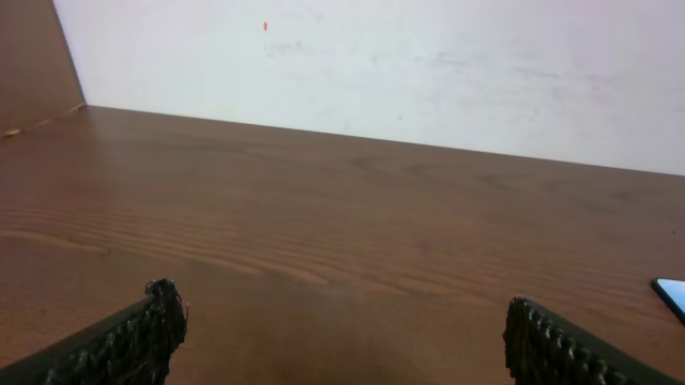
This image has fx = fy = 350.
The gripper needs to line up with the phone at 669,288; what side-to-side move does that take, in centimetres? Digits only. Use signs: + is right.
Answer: 32.3
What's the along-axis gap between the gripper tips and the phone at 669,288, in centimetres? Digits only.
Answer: 19.6
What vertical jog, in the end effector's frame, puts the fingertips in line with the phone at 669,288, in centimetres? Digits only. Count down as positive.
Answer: 16.4
